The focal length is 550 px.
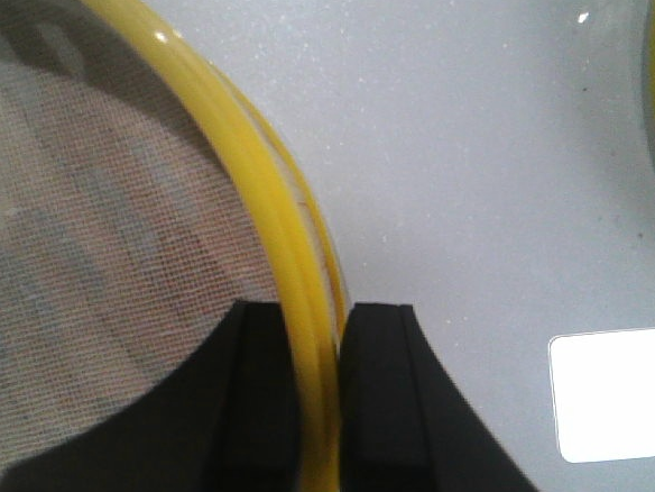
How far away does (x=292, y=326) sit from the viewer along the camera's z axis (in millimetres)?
96

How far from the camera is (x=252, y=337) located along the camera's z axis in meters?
0.099

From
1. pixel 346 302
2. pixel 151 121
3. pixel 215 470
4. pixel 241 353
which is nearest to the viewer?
pixel 215 470

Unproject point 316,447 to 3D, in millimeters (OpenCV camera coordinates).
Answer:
(-2, 34, 96)

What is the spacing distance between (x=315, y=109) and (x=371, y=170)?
2.5cm

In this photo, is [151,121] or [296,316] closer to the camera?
[296,316]

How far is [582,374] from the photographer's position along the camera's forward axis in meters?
0.167

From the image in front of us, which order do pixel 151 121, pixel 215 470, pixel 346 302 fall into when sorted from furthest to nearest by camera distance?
pixel 346 302, pixel 151 121, pixel 215 470

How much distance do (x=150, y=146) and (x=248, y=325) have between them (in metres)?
0.062

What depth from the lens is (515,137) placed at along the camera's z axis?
16.4 centimetres

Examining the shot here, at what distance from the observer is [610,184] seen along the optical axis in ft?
0.535

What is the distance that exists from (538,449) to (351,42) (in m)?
0.134

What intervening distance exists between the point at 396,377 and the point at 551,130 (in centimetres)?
10.7

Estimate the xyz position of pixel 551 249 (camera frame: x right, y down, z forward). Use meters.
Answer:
(0.066, 0.001, 0.165)

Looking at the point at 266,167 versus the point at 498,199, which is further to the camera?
the point at 498,199

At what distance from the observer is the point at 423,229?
0.167 meters

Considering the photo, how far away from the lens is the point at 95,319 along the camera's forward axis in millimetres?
148

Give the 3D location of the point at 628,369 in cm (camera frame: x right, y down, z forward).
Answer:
(8.9, 3.6, 16.6)

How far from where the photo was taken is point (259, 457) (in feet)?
0.240

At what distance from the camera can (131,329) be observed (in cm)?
14.8

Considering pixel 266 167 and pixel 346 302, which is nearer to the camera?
pixel 266 167

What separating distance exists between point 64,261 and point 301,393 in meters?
0.085

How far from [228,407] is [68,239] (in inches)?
3.42
